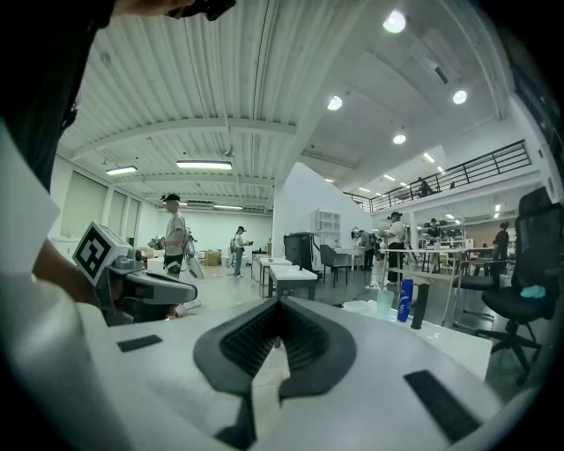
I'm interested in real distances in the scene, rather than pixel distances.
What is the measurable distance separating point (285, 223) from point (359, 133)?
16.159 feet

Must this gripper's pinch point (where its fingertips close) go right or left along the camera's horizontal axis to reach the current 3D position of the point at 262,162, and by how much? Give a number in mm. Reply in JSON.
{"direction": "left", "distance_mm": 424}

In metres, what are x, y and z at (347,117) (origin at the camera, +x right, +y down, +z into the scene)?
(2.351, -4.069, 3.656)

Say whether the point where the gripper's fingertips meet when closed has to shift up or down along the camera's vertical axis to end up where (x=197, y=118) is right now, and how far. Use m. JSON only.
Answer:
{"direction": "up", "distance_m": 1.656}

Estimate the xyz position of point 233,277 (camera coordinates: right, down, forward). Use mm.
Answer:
(-1354, 1308, 3506)

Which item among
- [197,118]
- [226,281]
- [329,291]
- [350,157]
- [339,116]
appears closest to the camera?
[197,118]

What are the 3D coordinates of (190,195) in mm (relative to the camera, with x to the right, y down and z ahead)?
(-3284, -1241, 4159)

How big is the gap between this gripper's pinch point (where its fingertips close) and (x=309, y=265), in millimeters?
2647

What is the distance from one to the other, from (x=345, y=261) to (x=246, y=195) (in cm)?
390.1

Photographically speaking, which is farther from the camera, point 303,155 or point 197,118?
point 303,155

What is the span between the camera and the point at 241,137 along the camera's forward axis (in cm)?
193.1

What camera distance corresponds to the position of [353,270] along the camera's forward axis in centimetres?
378.4

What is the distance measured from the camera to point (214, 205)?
14.336 ft

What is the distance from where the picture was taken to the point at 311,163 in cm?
662.7

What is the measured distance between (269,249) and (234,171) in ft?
6.941

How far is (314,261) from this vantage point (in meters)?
2.654

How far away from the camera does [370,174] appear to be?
6.203 metres

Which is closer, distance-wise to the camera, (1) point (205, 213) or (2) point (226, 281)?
(2) point (226, 281)

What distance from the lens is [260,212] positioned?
4.747m

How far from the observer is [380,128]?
3.717m

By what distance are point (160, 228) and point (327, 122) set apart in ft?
24.562

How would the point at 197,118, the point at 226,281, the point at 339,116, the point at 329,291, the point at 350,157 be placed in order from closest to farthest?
1. the point at 197,118
2. the point at 329,291
3. the point at 226,281
4. the point at 339,116
5. the point at 350,157

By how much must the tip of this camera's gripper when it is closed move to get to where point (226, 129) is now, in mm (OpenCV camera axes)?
(-774, -1452, 1405)

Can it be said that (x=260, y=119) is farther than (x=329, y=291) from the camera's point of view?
No

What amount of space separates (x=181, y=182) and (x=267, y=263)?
3.732 metres

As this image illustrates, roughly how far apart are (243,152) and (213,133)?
69.8 cm

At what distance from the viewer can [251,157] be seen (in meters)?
2.486
